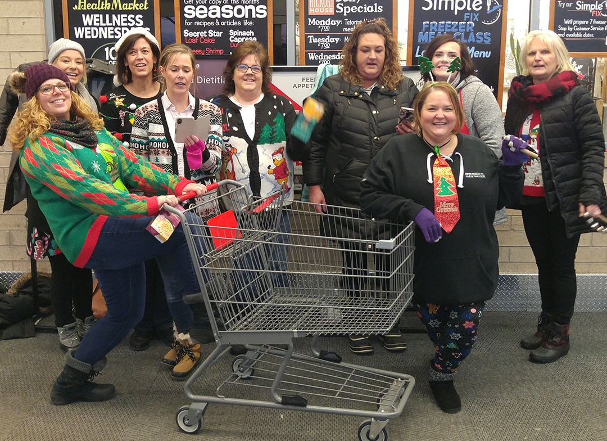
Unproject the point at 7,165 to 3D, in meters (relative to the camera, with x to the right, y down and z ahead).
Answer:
(-2.18, -0.41, 4.28)

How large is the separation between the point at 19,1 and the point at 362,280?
317 cm

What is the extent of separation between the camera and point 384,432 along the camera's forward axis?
2.61 m

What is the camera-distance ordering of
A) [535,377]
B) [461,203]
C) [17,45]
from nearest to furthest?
1. [461,203]
2. [535,377]
3. [17,45]

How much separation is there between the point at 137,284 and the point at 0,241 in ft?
6.66

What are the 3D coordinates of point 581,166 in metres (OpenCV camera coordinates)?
(1.53, -0.30, 3.25)

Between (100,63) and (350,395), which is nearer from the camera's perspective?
(350,395)

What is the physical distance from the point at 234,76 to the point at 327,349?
1759 mm

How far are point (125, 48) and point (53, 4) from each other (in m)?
1.08

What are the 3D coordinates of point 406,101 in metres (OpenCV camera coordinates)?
(0.59, -0.69, 3.40)

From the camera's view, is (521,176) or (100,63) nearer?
(521,176)

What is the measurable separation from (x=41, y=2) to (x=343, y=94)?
2322mm

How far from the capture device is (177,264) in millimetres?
2988

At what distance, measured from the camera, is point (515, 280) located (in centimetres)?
432

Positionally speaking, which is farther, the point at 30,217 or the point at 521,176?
the point at 30,217

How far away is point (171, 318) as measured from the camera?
3.79 metres

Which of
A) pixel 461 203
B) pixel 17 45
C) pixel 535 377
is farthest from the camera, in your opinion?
pixel 17 45

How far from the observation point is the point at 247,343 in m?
2.59

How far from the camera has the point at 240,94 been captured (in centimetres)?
349

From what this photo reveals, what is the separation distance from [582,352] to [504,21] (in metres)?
2.26

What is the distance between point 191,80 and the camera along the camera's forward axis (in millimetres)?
3387

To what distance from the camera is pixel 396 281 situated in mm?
2696

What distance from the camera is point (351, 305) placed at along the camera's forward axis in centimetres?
270
